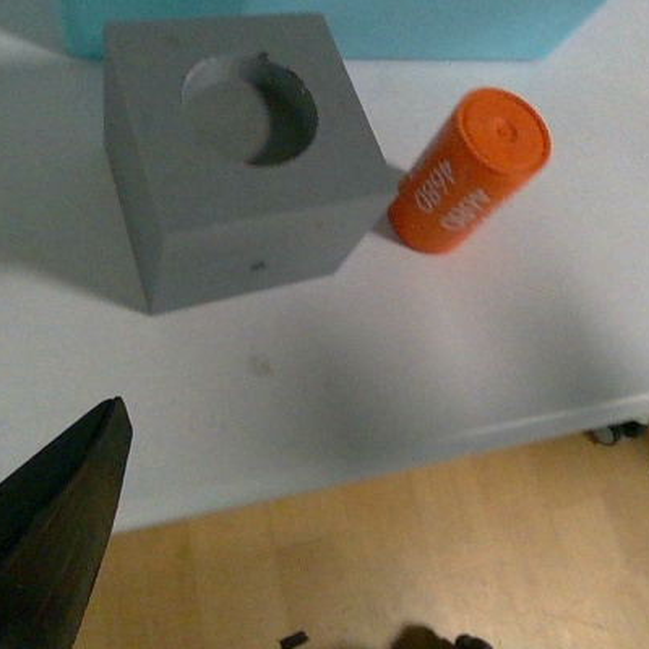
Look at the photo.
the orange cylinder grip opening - 4.0 centimetres
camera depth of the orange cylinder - 26.3 centimetres
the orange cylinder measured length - 8.6 centimetres
